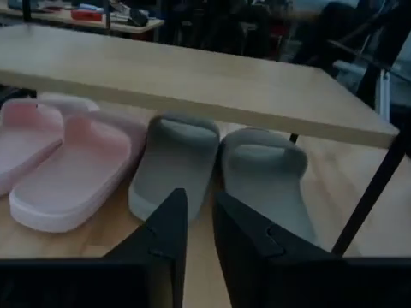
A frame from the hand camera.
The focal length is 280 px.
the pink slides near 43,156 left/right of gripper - Left.
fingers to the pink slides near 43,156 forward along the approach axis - 8.6 inches.
